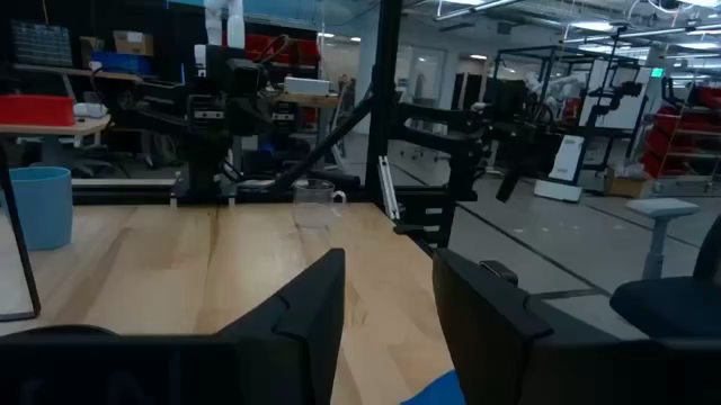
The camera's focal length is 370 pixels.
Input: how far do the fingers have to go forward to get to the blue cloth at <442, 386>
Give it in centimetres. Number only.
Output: 16.1
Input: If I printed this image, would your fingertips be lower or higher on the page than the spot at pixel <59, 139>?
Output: lower
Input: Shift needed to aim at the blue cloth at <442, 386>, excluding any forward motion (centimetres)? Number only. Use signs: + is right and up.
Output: (6.2, -21.5)
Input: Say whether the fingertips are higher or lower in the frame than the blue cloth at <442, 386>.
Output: higher
